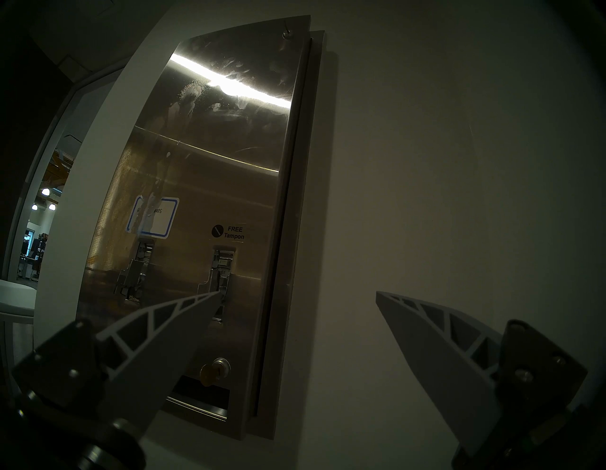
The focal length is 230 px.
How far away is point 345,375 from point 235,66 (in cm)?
49.7

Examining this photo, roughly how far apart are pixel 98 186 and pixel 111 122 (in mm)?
190

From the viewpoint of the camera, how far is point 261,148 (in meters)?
0.30

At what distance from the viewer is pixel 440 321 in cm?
7.4

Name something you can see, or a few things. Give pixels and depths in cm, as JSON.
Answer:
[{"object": "stainless-steel dispenser panel", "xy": [210, 184], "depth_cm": 30.1}]

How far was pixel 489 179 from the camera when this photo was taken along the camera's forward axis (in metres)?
0.29

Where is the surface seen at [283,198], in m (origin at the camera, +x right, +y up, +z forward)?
(-0.021, 0.047, 0.309)

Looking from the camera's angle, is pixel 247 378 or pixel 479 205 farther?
pixel 479 205

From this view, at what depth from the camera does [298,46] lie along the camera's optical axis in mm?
353

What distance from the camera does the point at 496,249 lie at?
26.5cm

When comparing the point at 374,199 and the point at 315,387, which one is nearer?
the point at 315,387

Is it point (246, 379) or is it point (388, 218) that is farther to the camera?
point (388, 218)

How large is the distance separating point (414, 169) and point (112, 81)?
81.22 inches

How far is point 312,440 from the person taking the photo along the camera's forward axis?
0.24 meters

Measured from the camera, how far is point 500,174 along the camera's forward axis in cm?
29.0

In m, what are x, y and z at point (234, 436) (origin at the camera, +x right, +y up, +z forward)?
(-0.067, -0.212, 0.207)

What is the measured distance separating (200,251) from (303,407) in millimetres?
225

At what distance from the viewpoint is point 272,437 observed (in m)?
0.24
